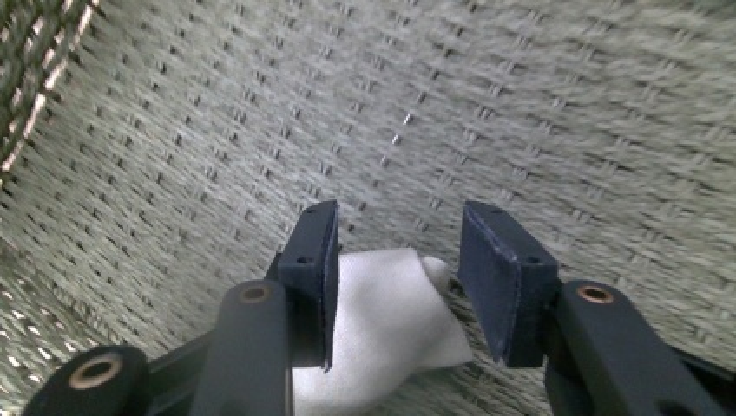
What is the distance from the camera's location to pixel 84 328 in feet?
0.603

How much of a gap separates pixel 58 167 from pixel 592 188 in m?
0.262

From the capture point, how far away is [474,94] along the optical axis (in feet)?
0.505

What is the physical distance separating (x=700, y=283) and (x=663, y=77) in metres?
0.075

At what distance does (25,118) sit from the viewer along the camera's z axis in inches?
7.98

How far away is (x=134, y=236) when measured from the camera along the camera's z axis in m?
0.189

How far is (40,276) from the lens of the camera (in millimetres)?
200

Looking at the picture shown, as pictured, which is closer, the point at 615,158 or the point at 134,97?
the point at 615,158

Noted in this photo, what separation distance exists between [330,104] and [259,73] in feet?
0.133

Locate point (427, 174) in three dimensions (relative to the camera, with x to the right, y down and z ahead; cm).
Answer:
(2.5, -1.3, 15.6)

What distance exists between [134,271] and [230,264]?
5.5 cm

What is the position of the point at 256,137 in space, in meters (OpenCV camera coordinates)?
(-0.052, -0.032, 0.176)

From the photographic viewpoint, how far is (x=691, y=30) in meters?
0.136

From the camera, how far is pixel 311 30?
0.573ft

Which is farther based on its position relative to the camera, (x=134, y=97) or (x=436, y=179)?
(x=134, y=97)

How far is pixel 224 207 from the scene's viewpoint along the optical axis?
177 millimetres

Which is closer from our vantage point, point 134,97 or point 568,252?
point 568,252
